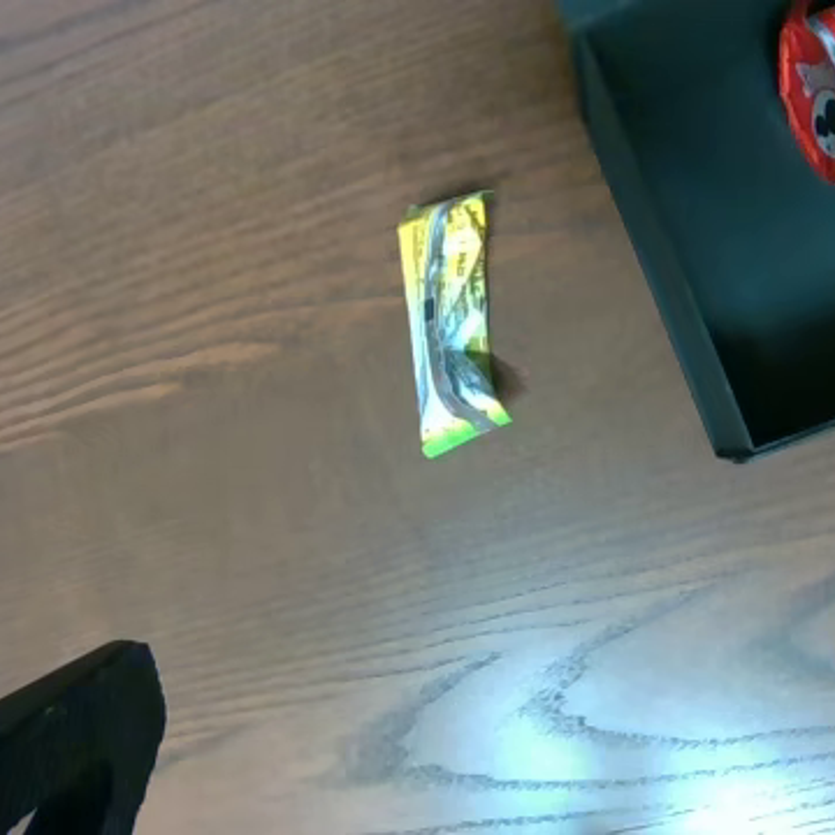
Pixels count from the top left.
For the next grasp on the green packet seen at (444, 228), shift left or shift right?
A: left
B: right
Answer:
A
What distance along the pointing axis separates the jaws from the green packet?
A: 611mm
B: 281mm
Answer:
B
